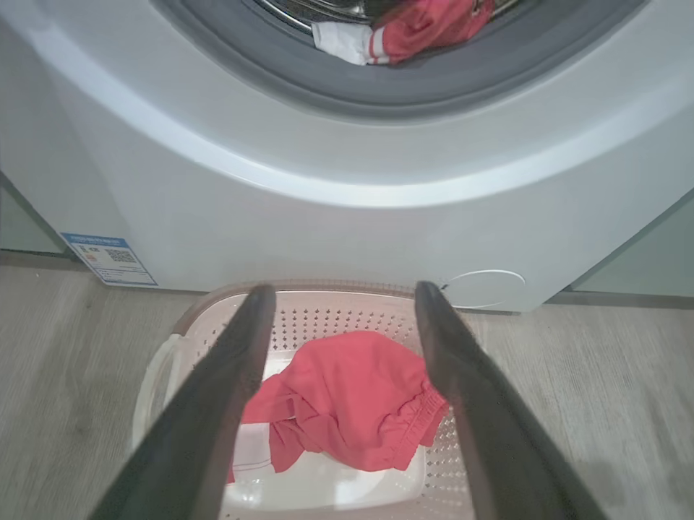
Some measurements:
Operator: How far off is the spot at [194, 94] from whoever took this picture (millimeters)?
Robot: 269mm
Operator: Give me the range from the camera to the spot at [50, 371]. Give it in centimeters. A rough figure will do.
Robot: 45cm
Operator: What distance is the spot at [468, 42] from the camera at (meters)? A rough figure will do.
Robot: 0.27m
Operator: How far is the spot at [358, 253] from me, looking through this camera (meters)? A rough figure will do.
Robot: 0.40m
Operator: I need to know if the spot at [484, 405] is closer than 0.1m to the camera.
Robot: yes
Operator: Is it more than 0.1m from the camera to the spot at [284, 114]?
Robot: yes
